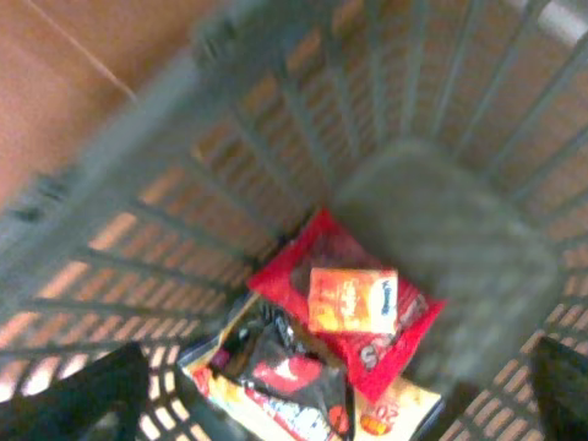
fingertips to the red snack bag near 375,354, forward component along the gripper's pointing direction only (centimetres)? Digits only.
18.9
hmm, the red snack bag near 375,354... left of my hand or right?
right
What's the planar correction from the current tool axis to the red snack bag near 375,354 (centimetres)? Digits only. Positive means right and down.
(2.8, 18.4)
